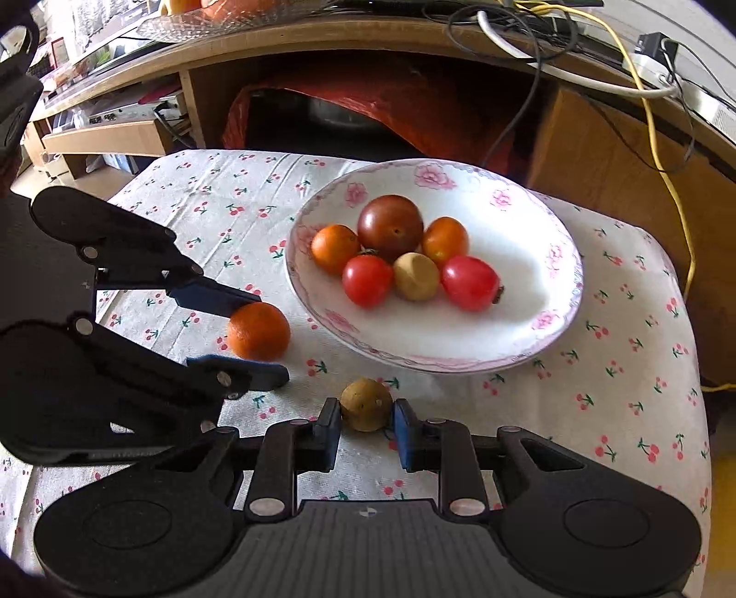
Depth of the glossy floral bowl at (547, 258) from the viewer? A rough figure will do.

Maybe 199 millimeters.

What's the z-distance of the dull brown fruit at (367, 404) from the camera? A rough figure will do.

Roughly 135 millimeters from the viewpoint.

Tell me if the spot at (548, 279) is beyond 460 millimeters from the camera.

nope

